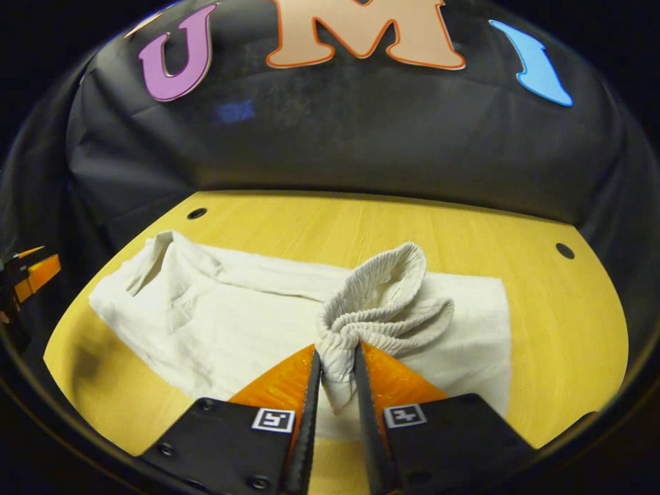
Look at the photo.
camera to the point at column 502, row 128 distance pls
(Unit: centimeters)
around 30.1cm
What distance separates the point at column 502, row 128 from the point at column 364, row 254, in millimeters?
around 405mm
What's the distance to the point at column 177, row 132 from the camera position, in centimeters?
around 42.5cm
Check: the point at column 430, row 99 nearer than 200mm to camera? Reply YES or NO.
NO
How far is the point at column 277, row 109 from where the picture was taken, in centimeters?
around 38.8cm
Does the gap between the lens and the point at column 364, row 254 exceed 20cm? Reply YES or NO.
YES
